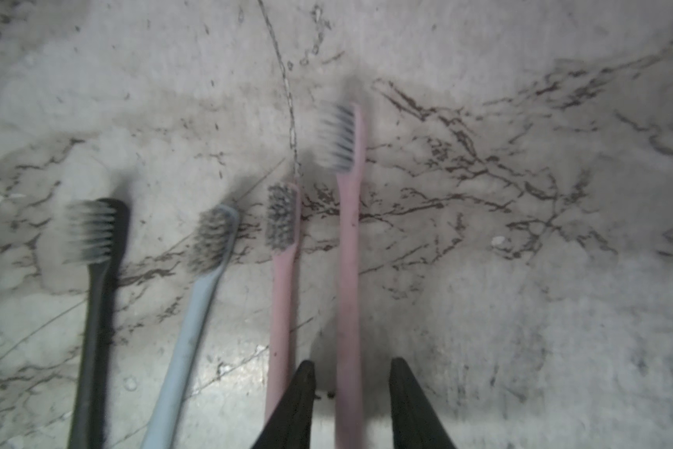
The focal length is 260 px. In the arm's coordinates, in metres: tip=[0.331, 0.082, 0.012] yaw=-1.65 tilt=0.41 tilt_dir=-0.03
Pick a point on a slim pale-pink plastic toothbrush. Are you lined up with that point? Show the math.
Slim pale-pink plastic toothbrush: at (348, 264)
Where the gripper would land: (353, 377)
Error right in the image: about -0.001 m
Error up in the image: about 0.039 m
Image right, in the arm's axes = (cos(yaw), sin(yaw)) = (cos(-1.65), sin(-1.65)) = (-0.079, -0.997)
Image up, in the arm's axes = (-sin(yaw), cos(yaw)) = (0.997, -0.079)
Move = error right * image right + error up * image up = -0.001 * (-0.079, -0.997) + 0.039 * (0.997, -0.079) = (0.039, -0.002) m
New position = tip + move = (0.331, 0.082) + (0.039, -0.002) = (0.370, 0.080) m
Distance to move = sqrt(0.039^2 + (-0.002)^2) = 0.039 m
Lined up (within 0.02 m)? 0.039 >= 0.02, so no
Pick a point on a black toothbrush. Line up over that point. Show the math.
Black toothbrush: at (93, 325)
Where the gripper would land: (353, 377)
Error right in the image: about -0.096 m
Error up in the image: about 0.016 m
Image right, in the arm's axes = (cos(yaw), sin(yaw)) = (cos(-1.65), sin(-1.65)) = (-0.079, -0.997)
Image up, in the arm's axes = (-sin(yaw), cos(yaw)) = (0.997, -0.079)
Move = error right * image right + error up * image up = -0.096 * (-0.079, -0.997) + 0.016 * (0.997, -0.079) = (0.024, 0.094) m
New position = tip + move = (0.331, 0.082) + (0.024, 0.094) = (0.355, 0.176) m
Distance to move = sqrt(0.024^2 + 0.094^2) = 0.097 m
Lined up already (within 0.02 m)? 0.097 >= 0.02, so no
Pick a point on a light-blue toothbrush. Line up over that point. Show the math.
Light-blue toothbrush: at (188, 325)
Where the gripper would land: (353, 377)
Error right in the image: about -0.061 m
Error up in the image: about 0.016 m
Image right, in the arm's axes = (cos(yaw), sin(yaw)) = (cos(-1.65), sin(-1.65)) = (-0.079, -0.997)
Image up, in the arm's axes = (-sin(yaw), cos(yaw)) = (0.997, -0.079)
Move = error right * image right + error up * image up = -0.061 * (-0.079, -0.997) + 0.016 * (0.997, -0.079) = (0.021, 0.060) m
New position = tip + move = (0.331, 0.082) + (0.021, 0.060) = (0.352, 0.142) m
Distance to move = sqrt(0.021^2 + 0.060^2) = 0.064 m
Lined up already (within 0.02 m)? 0.064 >= 0.02, so no
